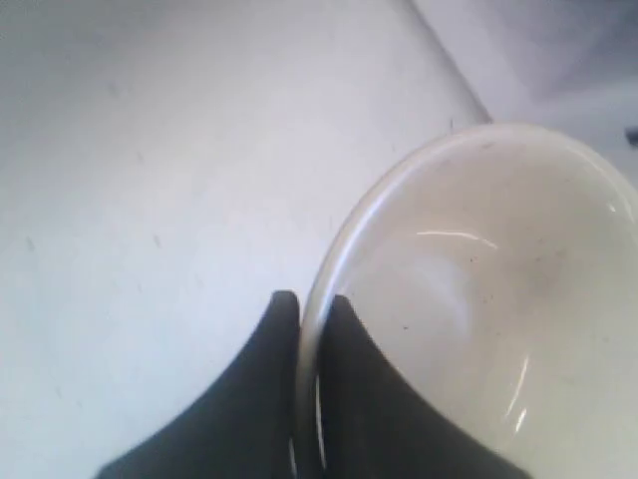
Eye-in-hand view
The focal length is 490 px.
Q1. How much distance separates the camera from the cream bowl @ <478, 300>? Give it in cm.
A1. 16

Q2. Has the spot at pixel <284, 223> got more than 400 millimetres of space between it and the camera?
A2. nope

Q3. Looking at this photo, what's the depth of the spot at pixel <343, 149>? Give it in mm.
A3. 272

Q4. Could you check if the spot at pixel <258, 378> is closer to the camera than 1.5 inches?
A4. nope

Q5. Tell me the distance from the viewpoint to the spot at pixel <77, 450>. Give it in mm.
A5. 215

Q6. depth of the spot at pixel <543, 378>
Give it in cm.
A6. 16

